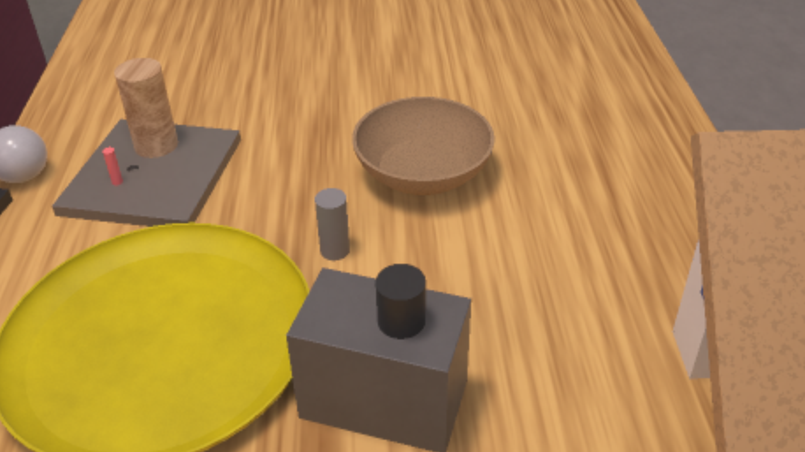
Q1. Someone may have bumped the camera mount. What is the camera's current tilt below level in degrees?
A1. 42 deg.

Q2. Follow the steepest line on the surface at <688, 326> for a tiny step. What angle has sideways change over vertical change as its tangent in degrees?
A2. 0 deg.

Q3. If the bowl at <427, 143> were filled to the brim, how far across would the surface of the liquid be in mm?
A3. 101 millimetres.

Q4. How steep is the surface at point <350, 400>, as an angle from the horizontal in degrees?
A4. 90 deg.

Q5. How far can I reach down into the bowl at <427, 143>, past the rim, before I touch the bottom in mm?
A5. 27 millimetres.

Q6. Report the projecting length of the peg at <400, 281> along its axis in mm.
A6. 29 millimetres.

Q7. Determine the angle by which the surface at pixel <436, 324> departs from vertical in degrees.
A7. 90 deg.

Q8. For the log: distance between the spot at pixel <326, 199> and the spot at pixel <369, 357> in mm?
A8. 152 millimetres.

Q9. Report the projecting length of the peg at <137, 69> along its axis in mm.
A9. 69 millimetres.

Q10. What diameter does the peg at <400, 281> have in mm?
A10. 25 millimetres.

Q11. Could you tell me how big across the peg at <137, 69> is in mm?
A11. 33 millimetres.

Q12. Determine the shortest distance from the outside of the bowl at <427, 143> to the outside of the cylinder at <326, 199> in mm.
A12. 41 millimetres.

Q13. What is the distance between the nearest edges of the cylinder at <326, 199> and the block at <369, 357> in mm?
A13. 76 millimetres.

